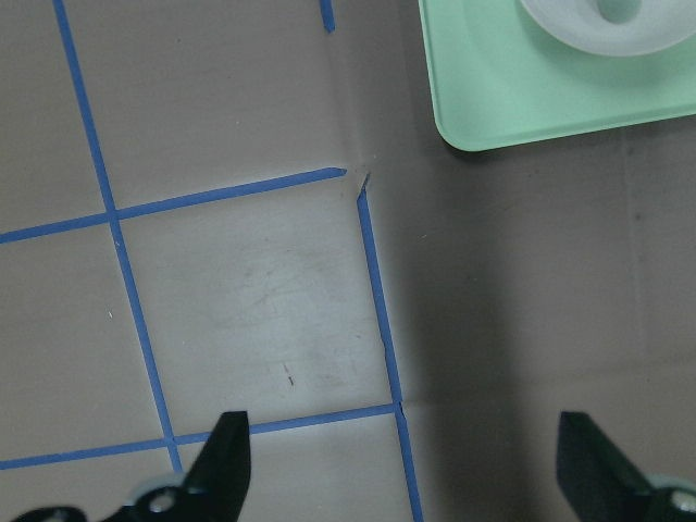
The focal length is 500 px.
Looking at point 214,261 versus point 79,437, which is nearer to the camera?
point 214,261

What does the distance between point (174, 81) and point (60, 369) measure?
1.032 ft

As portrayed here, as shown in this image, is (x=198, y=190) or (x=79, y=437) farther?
(x=79, y=437)

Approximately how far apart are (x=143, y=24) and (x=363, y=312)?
0.34 metres

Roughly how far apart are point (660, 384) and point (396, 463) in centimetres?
26.9

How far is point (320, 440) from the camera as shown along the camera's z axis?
0.51 meters

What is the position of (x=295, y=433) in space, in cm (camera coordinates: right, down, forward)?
(-5.7, 17.4, 51.5)

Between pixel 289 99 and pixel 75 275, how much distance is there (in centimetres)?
27.6

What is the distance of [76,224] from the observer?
1.628 feet

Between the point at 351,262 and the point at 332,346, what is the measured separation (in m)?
0.09

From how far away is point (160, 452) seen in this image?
1.730 feet

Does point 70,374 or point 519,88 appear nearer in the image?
point 519,88

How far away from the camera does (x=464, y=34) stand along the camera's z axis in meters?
0.45

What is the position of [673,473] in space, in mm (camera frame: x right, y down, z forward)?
(320, 209, 498)

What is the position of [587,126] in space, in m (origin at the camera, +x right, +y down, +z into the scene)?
(0.213, -0.123, 0.453)

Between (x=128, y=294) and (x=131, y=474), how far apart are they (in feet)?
0.64

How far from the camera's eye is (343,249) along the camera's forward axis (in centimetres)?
48.5

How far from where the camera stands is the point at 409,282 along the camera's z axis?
486mm

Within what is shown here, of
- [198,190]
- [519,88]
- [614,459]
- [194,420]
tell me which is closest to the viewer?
[614,459]

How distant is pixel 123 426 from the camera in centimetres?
52.5

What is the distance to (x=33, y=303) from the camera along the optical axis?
1.677 ft

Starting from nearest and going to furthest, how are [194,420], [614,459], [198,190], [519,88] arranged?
[614,459]
[519,88]
[198,190]
[194,420]

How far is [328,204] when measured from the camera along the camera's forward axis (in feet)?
1.57
